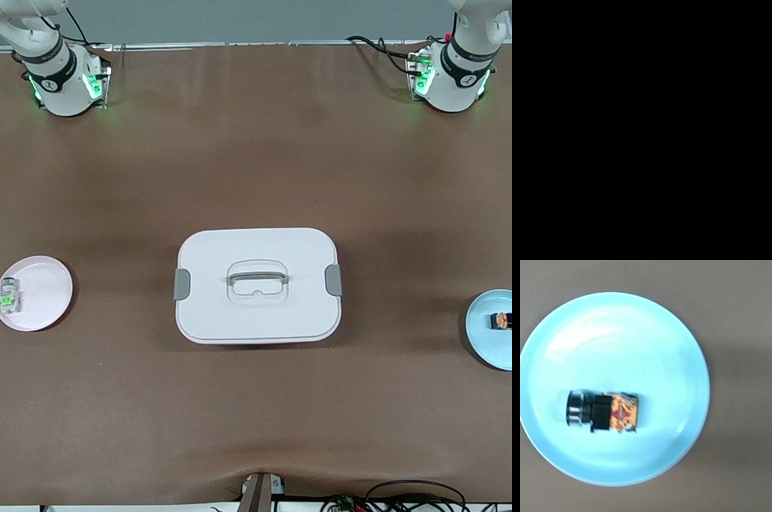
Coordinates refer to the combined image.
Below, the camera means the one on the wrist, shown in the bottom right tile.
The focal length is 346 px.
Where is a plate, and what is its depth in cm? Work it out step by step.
Pixel: (598, 325)
Edge pixels: (612, 293), (612, 485)
Apparent size = 485 - 293 = 192 px
Actual size ≈ 18.6 cm
Depth = focal length × actual size / apparent size = 346 × 18.6 / 192 = 33.5 cm
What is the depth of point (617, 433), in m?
0.35
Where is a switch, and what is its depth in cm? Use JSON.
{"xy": [612, 413], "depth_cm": 32.1}
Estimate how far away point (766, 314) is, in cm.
32.6
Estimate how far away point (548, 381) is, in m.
0.34
